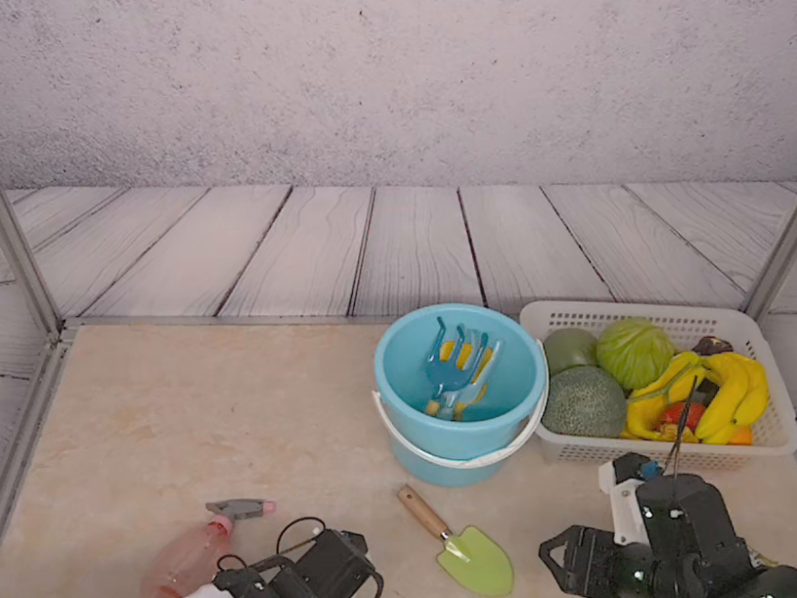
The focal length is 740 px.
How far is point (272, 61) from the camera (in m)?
0.942
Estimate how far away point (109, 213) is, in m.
1.118
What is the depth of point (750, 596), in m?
0.559
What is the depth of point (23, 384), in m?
1.204
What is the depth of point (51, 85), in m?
0.965
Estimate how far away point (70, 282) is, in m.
1.212
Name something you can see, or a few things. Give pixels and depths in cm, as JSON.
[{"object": "blue rake yellow handle", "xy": [462, 355], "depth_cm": 101.3}, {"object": "yellow toy shovel", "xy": [482, 374], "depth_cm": 100.4}, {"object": "green cabbage", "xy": [633, 353], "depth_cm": 99.9}, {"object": "green trowel wooden handle", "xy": [472, 563], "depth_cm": 94.8}, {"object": "dark green melon", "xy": [581, 401], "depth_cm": 97.3}]
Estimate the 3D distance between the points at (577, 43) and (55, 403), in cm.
90.4
